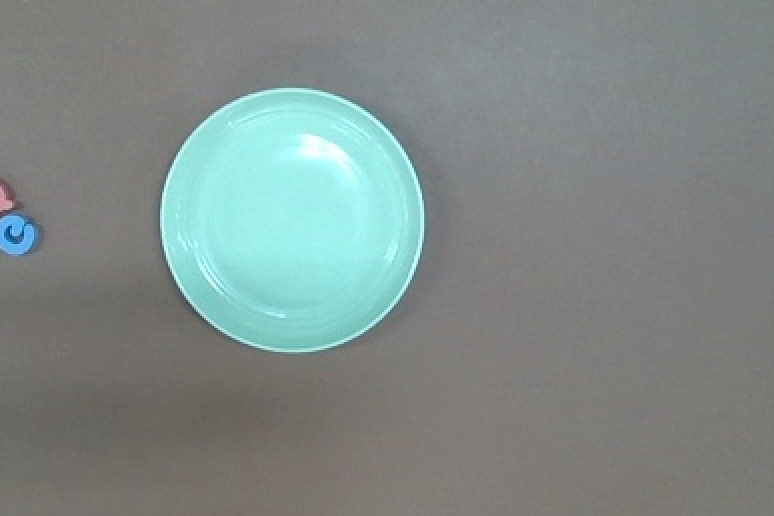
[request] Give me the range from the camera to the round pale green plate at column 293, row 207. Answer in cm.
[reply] Looks like 60.1 centimetres.
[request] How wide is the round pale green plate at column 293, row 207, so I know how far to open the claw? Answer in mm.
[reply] 197 millimetres
